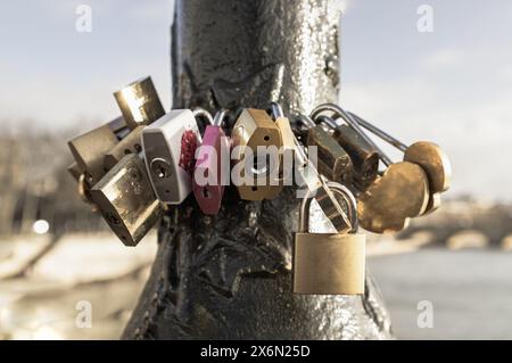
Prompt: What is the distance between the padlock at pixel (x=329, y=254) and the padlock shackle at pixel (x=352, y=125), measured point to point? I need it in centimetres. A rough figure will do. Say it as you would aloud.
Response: Nine centimetres

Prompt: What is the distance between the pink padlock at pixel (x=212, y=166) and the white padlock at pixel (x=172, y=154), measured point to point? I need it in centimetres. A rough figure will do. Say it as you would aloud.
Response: Two centimetres

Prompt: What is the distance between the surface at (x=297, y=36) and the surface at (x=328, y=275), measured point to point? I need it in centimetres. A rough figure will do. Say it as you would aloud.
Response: Sixteen centimetres

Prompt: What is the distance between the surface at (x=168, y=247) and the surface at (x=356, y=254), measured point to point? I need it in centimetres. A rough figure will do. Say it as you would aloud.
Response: Thirteen centimetres

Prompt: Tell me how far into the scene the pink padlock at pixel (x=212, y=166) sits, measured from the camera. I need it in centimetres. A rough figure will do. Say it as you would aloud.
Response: Fifty-three centimetres

